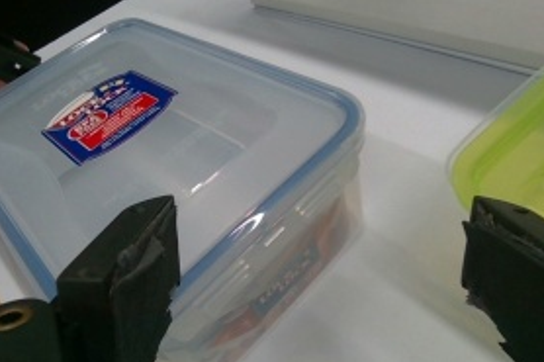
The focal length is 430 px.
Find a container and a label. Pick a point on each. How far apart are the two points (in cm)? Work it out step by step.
Container: pixel (149, 116), depth ≈ 17.9 cm
Label: pixel (116, 108), depth ≈ 18.8 cm
Offset in the image plane ≈ 1.8 cm
Depth offset = 18.8 − 17.9 = 0.9 cm
Straight-line distance = √(offset in the image plane² + depth offset²) = √(1.8² + 0.9²) = 2.0 cm
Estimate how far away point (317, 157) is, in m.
0.145
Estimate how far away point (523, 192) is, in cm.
19.3
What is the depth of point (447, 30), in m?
0.263
